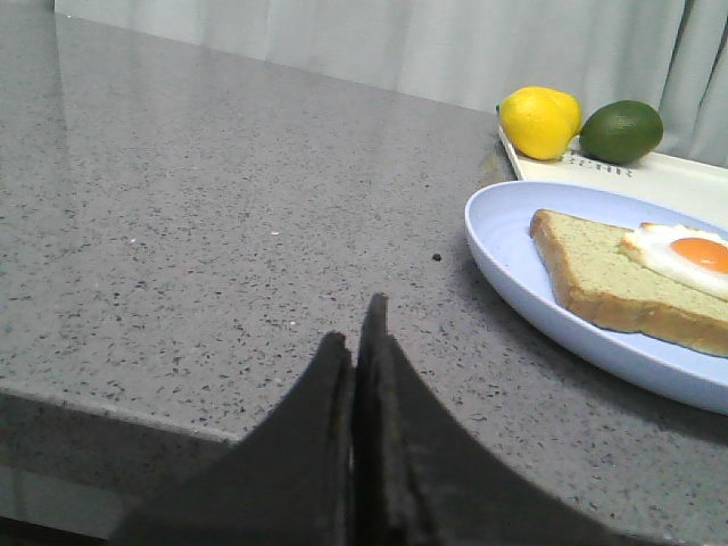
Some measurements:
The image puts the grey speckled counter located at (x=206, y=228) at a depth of 31.3 centimeters.
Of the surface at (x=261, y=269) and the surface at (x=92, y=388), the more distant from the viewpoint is the surface at (x=261, y=269).
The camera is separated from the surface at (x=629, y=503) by 19.6 centimeters.
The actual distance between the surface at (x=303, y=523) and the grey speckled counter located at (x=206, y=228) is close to 27.6 centimeters.
